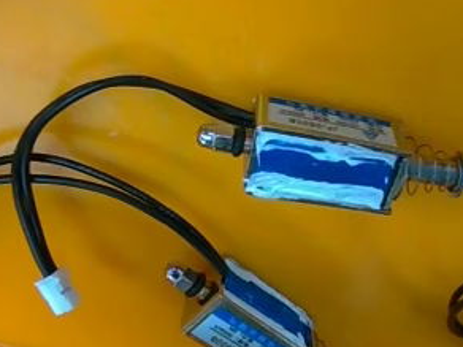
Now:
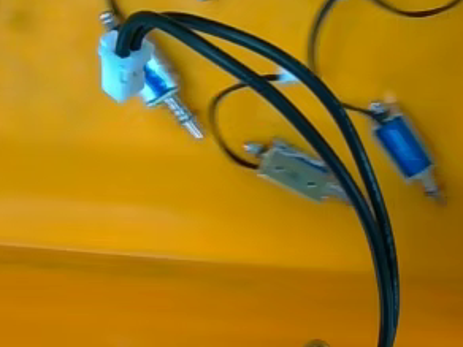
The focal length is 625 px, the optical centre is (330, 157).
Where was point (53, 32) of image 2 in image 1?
[205, 8]
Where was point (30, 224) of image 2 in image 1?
[27, 316]
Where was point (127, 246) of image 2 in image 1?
out of view
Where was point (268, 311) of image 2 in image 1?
out of view
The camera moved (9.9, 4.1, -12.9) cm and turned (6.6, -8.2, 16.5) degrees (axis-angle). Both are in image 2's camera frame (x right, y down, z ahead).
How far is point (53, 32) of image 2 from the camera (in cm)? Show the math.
In image 1: (205, 8)
Lens distortion: small
With the camera's turn undone = (205, 8) rotated by (-6.6, 8.2, -16.5) degrees = (271, 111)
Shift in x = 271 - 53 = 218 px
Pixels from centre = 271 - 330 = -59 px
Depth = (focal length * move right - pixels from centre * move ahead) / shift = (625 * 9.9 - (-59) * (-12.9)) / 218 = (6187.5 - 761.1) / 218 = 5426.4 / 218 = 24.9 cm
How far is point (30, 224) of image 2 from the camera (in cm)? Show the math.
In image 1: (27, 316)
Lens distortion: small
With the camera's turn undone = (27, 316) rotated by (-6.6, 8.2, -16.5) degrees = (185, 452)
Shift in y = 452 - 224 = 228 px
Pixels from centre = 452 - 157 = 295 px
Depth = (focal length * move down - pixels from centre * move ahead) / shift = (625 * 4.1 - 295 * (-12.9)) / 228 = (2562.5 - (-3805.5)) / 228 = 6368 / 228 = 27.9 cm
